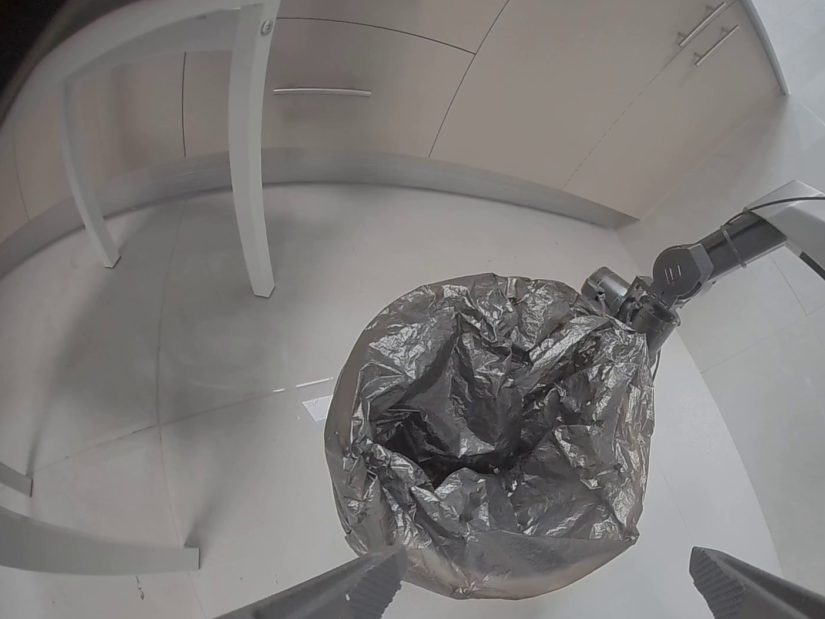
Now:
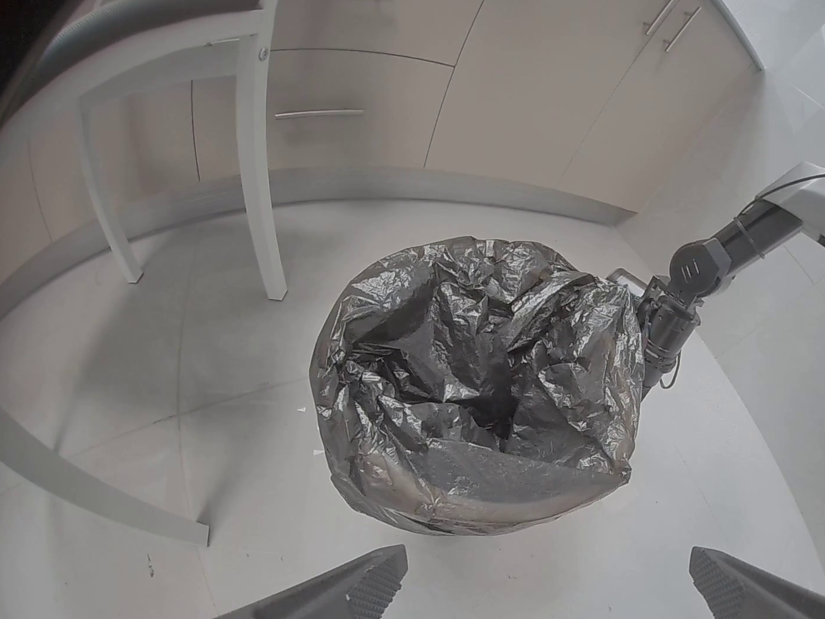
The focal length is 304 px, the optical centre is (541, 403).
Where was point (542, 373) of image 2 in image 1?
[559, 431]
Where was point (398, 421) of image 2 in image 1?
[433, 514]
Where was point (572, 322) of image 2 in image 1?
[590, 376]
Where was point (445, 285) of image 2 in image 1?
[467, 337]
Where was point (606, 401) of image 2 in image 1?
[616, 460]
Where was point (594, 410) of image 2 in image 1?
[605, 469]
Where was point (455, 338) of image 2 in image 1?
[475, 395]
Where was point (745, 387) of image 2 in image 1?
[727, 405]
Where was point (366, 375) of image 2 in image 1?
[395, 462]
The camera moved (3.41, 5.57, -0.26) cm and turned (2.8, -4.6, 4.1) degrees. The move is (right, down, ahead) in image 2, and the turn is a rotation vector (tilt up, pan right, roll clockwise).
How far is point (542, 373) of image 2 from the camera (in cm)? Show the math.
Same point in image 1: (559, 431)
Lens distortion: small
With the camera's turn undone = (559, 431) rotated by (-2.8, 4.6, -4.1) degrees = (586, 444)
Parallax in y = 444 − 373 = 71 px
Pixels from centre = 444 − 403 = 41 px
Depth = (focal length × move down − pixels from centre × move ahead) / parallax = (304 × 5.57 − 41 × (-0.26)) / 71 = (1693.28 − (-10.66)) / 71 = 1703.94 / 71 = 24.0 cm
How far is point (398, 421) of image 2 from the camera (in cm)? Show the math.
Same point in image 1: (433, 514)
Lens distortion: too large to triangulate
Depth by eye ≈ 14.3 cm
